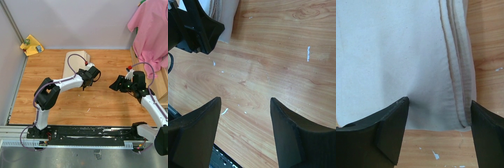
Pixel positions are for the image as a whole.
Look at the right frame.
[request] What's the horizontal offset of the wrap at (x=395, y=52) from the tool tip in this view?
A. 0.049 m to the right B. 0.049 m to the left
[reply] B. 0.049 m to the left
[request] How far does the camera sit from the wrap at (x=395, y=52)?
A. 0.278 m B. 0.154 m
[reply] B. 0.154 m
